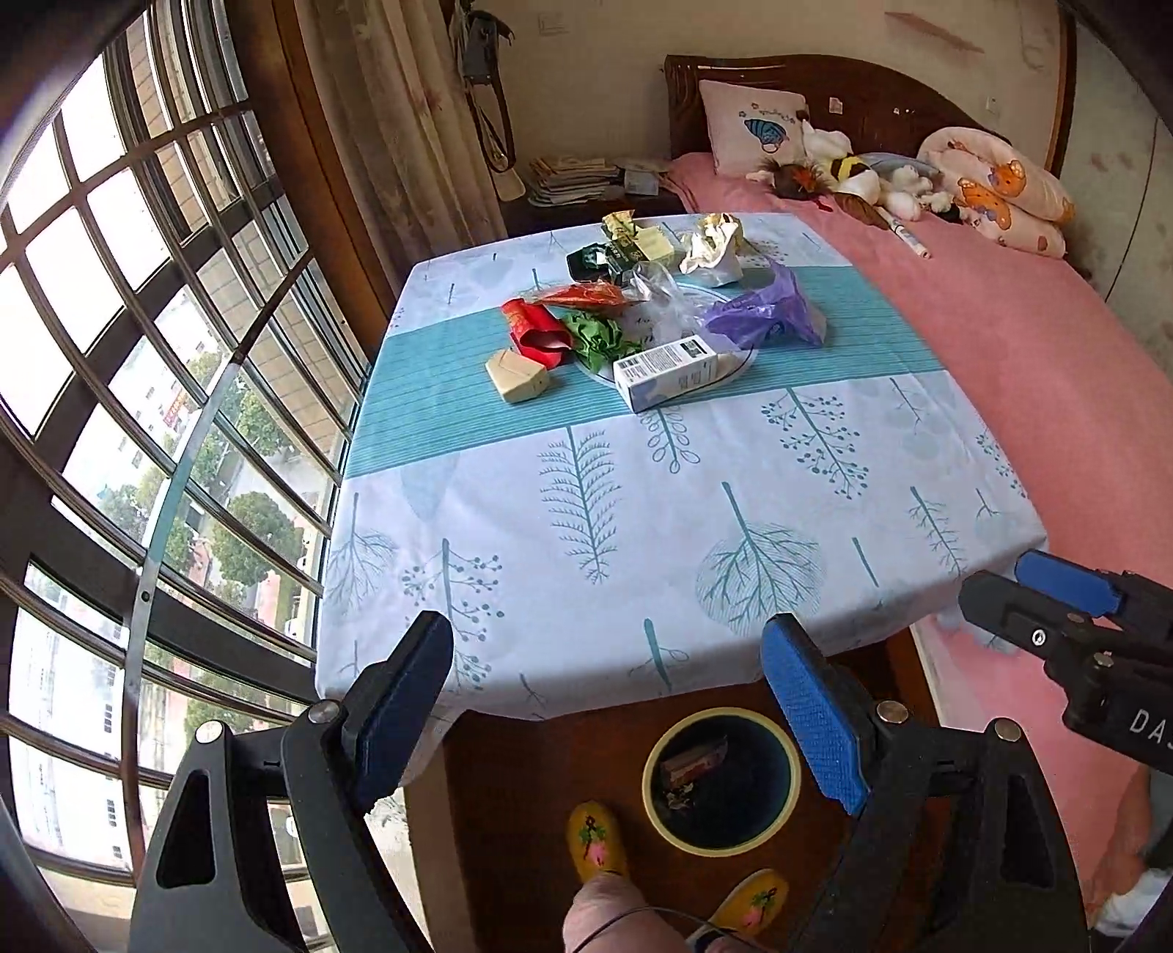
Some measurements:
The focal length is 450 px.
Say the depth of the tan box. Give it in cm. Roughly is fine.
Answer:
42 cm
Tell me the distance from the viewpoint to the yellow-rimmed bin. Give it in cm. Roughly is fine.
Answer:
77 cm
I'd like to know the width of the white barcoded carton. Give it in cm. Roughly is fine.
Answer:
5 cm
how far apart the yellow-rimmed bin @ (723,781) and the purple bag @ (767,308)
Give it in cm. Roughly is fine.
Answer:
85 cm
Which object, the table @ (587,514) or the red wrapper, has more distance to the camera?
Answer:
The red wrapper
